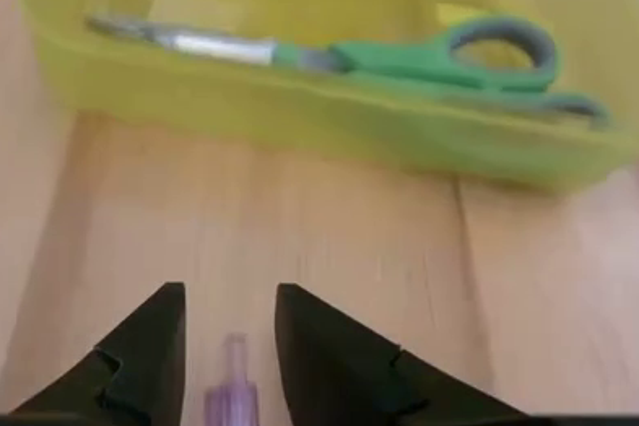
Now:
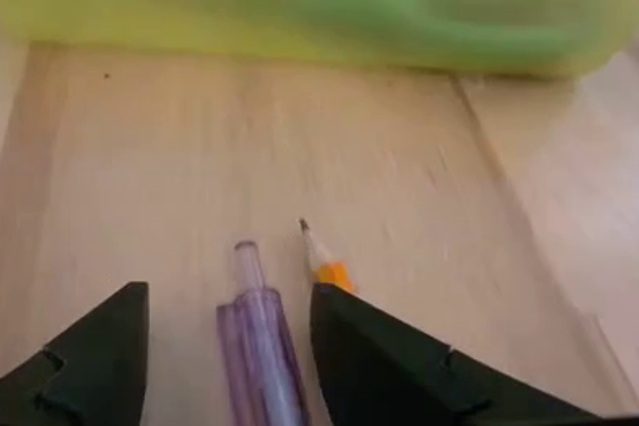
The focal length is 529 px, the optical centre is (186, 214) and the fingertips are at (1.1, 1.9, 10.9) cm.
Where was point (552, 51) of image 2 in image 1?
[546, 173]
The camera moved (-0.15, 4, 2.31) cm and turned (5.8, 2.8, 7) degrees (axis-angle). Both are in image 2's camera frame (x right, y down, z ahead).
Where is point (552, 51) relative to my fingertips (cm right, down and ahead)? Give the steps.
Match in image 1: (546, 173)
Lens distortion: small
Corrected for the turn = (546, 173) rotated by (-5.8, -2.8, -7) degrees = (503, 187)
Disparity in y = 187 - 51 = 136 px
Pixels from centre = 187 - 214 = -27 px
Depth = (focal length * move down - pixels from centre * move ahead) / disparity = (529 * 4 - (-27) * 2.31) / 136 = (2116 - (-62.37)) / 136 = 2178.37 / 136 = 16.0 cm
Right of the camera = (x - centre x) * depth / focal length = (552 - 186) * 16.0 / 529 = 11.1 cm
Down from the camera = (y - centre y) * depth / focal length = (51 - 214) * 16.0 / 529 = -4.9 cm
Offset = (right, down, depth) - fingertips = (11.1, -4.9, 16.0) - (1.1, 1.9, 10.9) = (10.0, -6.8, 5.1) cm
Between the fingers? no
